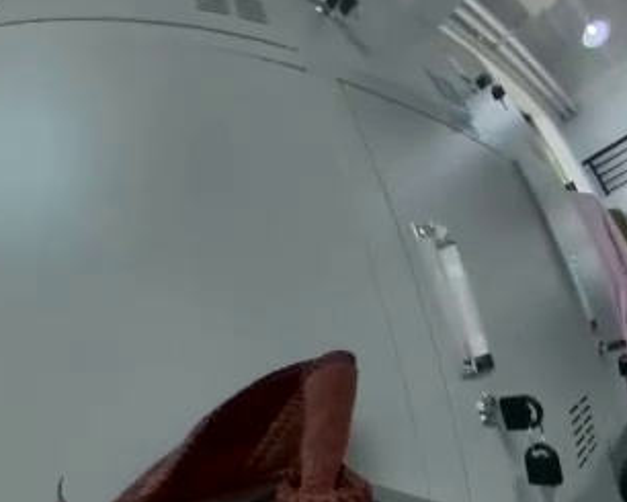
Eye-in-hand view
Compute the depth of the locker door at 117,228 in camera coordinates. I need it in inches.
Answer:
4.5
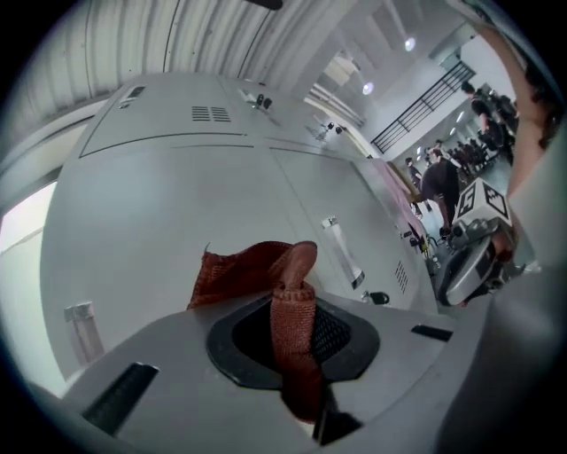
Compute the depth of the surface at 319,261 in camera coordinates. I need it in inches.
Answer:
6.1
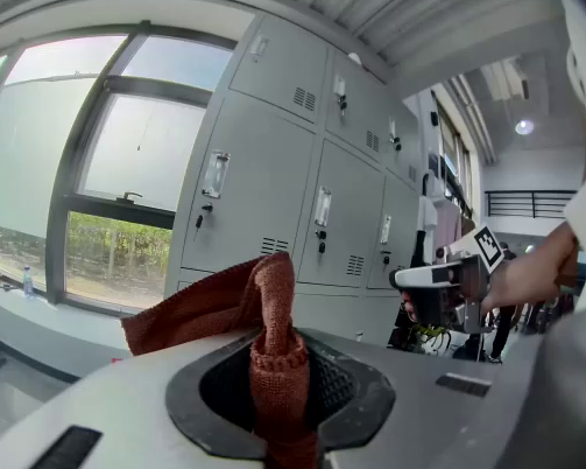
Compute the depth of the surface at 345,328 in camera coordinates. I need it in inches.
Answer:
22.1
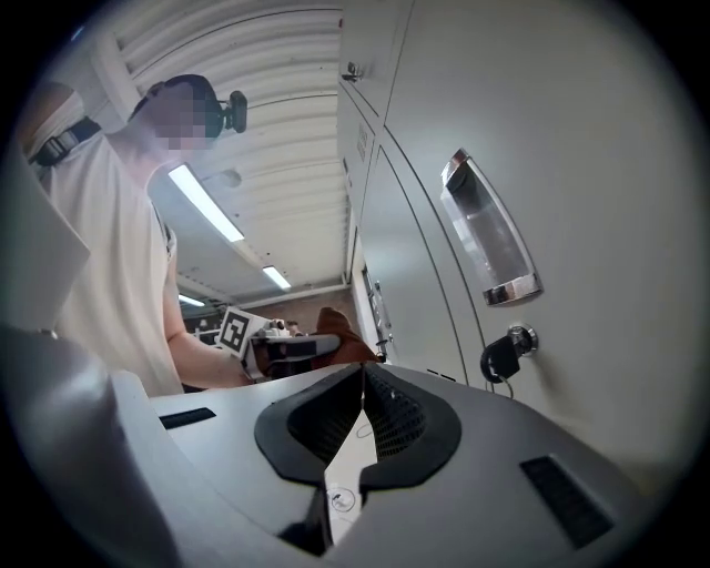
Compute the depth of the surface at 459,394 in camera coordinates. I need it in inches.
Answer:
2.4
